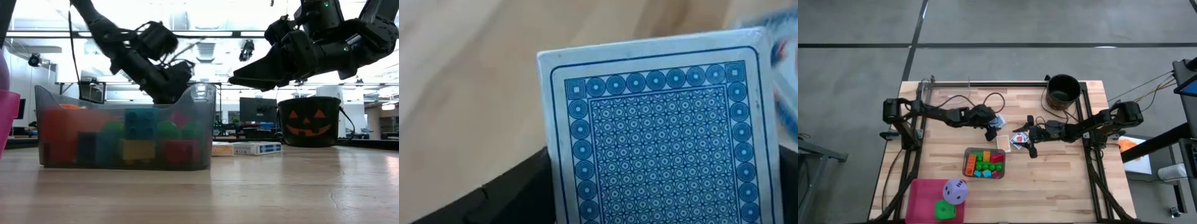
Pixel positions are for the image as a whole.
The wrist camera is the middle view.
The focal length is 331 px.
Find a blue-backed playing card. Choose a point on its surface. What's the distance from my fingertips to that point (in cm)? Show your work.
Where the fingertips would meet: at (665, 158), depth ≈ 11.0 cm
Blue-backed playing card: at (662, 159), depth ≈ 9.0 cm
Forward = object depth - fingertip depth = 9.0 - 11.0 = -2.0 cm
Right of the fingertips ≈ -0.2 cm
Down from the fingertips ≈ -0.3 cm
Straight-line distance = √(forward² + right² + down²) = √((-2.0)² + (-0.2)² + (-0.3)²) = 2.0 cm
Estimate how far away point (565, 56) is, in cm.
9.1
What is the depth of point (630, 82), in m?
0.091
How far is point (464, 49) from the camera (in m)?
0.197
